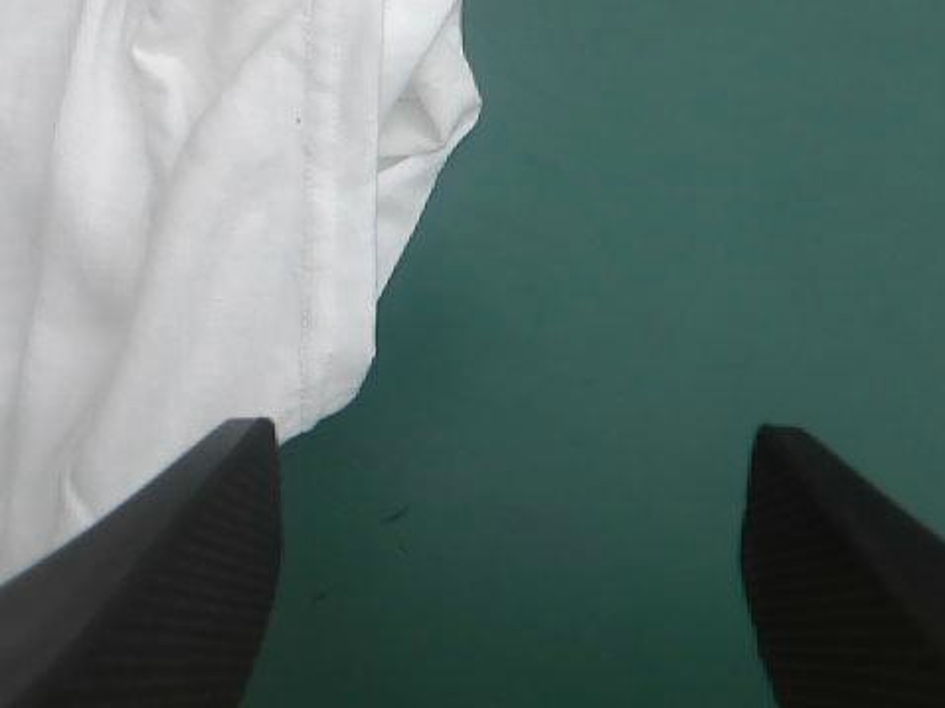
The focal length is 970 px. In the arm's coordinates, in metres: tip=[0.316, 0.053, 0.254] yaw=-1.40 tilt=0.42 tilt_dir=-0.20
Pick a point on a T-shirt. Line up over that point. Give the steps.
T-shirt: pixel (174, 91)
Going straight down, the gripper lands at: (411, 357)
Offset right in the image ≈ -0.068 m
Offset up in the image ≈ 0.074 m
Image right, in the arm's axes = (cos(yaw), sin(yaw)) = (cos(-1.40), sin(-1.40)) = (0.170, -0.985)
Image up, in the arm's axes = (-sin(yaw), cos(yaw)) = (0.985, 0.170)
Move = offset right · image right + offset up · image up = -0.068 · (0.170, -0.985) + 0.074 · (0.985, 0.170) = (0.061, 0.080) m
Target = tip + move = (0.316, 0.053) + (0.061, 0.080) = (0.377, 0.133) m
Distance to move = √(0.061² + 0.080²) = 0.101 m
Lined up before moving (within 0.02 m)? 0.101 ≥ 0.02, so no
